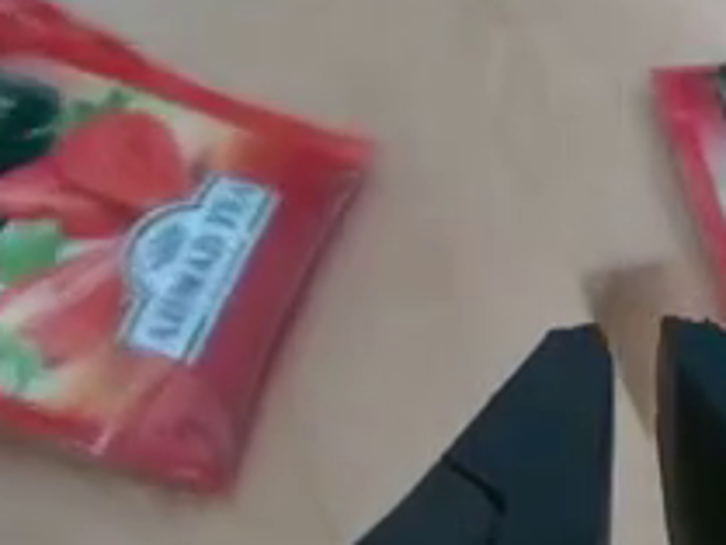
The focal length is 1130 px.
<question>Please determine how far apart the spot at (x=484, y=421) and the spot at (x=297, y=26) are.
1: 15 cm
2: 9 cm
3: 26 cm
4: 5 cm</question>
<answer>1: 15 cm</answer>
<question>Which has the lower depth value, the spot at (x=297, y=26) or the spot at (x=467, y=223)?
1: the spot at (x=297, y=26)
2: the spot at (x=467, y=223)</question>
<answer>2: the spot at (x=467, y=223)</answer>
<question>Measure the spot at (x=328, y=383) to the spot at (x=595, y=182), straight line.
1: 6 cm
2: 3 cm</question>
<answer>1: 6 cm</answer>
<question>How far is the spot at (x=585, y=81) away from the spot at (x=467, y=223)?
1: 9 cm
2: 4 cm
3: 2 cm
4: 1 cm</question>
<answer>2: 4 cm</answer>
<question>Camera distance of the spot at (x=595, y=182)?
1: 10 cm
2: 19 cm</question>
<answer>2: 19 cm</answer>
